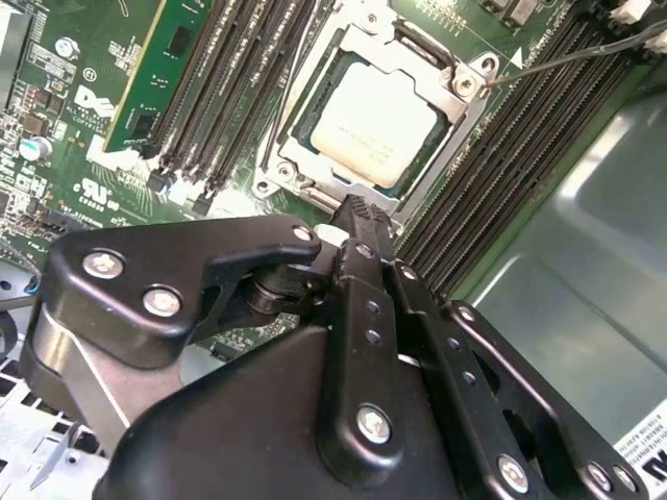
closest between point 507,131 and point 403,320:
Point 403,320
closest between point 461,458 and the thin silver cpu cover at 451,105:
Point 461,458
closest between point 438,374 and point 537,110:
Point 438,374
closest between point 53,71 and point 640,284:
Point 640,284
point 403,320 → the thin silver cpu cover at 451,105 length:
10.6 centimetres
